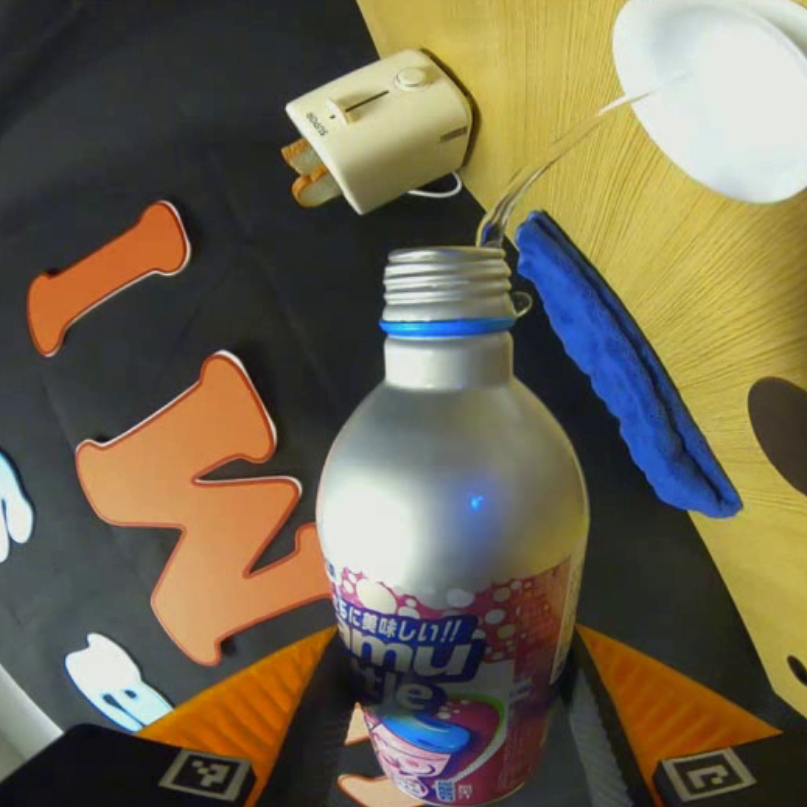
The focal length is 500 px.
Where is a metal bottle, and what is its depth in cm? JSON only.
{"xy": [453, 492], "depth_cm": 9.0}
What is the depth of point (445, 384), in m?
0.10
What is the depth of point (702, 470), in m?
0.41
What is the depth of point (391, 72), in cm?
35.1
